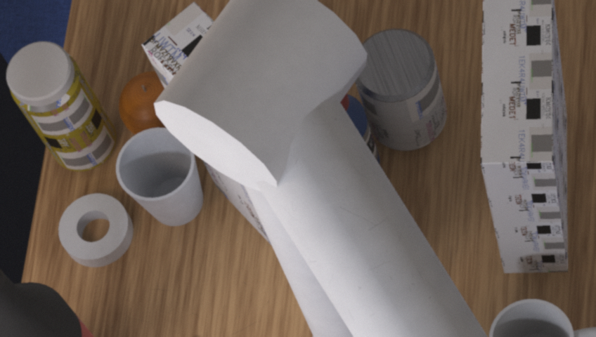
Could you tell me whether the can would fit into a gap 4.5 cm wide? (Y/N)
N.
I'm wondering whether the jar is less wide than 11 cm. (Y/N)
Y.
between the cup at pixel x=159, y=175 and the box at pixel x=525, y=134 which is further from camera
The cup.
